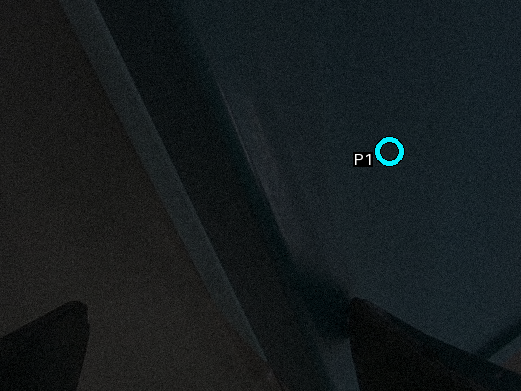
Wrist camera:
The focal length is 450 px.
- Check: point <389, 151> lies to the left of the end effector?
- No.
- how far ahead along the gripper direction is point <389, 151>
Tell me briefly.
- Point <389, 151>: 0.031 meters.
